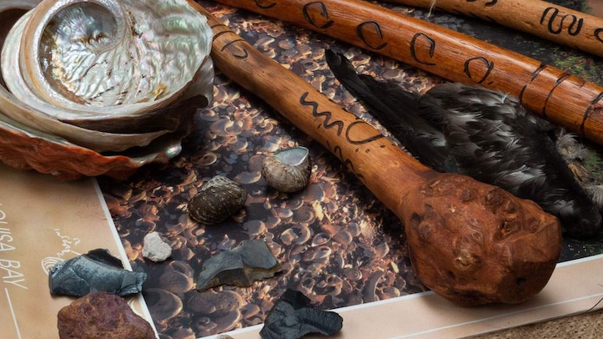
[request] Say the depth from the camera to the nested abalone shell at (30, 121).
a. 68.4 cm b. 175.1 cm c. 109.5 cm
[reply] a.
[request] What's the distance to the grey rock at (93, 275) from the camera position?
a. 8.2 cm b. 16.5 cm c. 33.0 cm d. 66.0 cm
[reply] d.
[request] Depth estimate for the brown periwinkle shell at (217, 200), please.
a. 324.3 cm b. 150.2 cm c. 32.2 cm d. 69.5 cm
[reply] d.
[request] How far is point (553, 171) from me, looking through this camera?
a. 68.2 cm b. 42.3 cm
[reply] a.
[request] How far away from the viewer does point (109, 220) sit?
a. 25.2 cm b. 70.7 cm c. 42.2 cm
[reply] b.
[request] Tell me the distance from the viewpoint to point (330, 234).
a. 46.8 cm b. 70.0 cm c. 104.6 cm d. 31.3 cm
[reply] b.
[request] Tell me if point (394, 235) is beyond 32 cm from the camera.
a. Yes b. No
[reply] a.
